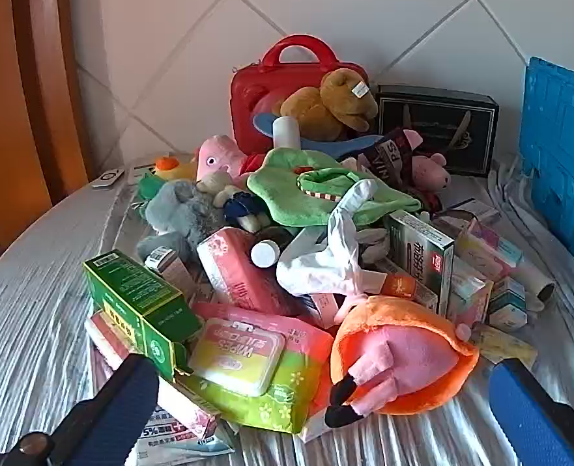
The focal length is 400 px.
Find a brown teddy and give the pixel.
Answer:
[332, 103]

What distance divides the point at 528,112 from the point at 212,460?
1.794 ft

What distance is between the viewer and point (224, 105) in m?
0.557

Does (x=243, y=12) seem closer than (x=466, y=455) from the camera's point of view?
No

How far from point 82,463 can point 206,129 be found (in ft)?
1.820

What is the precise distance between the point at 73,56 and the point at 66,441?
2.064ft

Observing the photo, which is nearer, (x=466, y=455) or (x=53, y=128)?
(x=466, y=455)

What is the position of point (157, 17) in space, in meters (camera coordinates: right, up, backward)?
(-0.189, 0.305, -0.490)

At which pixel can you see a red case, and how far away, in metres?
(267, 77), 0.476 metres

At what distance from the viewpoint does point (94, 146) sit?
24.02 inches

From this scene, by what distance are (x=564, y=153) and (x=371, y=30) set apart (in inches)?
11.57

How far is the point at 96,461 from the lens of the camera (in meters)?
0.074

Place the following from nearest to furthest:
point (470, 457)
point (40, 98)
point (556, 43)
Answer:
point (470, 457), point (556, 43), point (40, 98)

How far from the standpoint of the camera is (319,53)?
18.25 inches

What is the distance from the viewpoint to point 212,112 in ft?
1.853

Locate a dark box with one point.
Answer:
[443,123]

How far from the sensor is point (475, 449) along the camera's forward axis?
0.784 feet

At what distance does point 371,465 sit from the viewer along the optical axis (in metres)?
0.248

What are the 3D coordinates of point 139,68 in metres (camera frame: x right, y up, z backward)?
(-0.222, 0.244, -0.533)

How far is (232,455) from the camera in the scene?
0.264 meters

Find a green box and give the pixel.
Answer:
(140,301)
